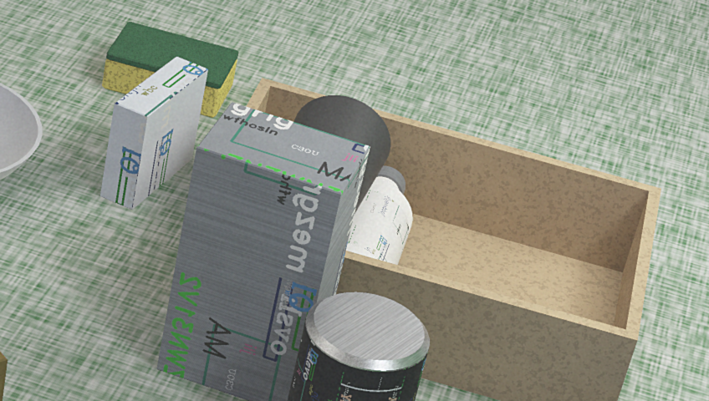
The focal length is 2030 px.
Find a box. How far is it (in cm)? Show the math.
Position in the image: (257, 250)
Edge pixels: (226, 392), (289, 121)
Apparent size = √((289 − 226)² + (392 − 121)²) = 278 px
True size ≈ 17.9 cm
Depth = focal length × true size / apparent size = 2030 × 17.9 / 278 = 130.7 cm
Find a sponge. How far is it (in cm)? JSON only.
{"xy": [158, 49], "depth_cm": 157.8}
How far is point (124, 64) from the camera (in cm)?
156.1
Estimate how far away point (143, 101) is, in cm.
141.4
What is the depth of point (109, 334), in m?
1.314
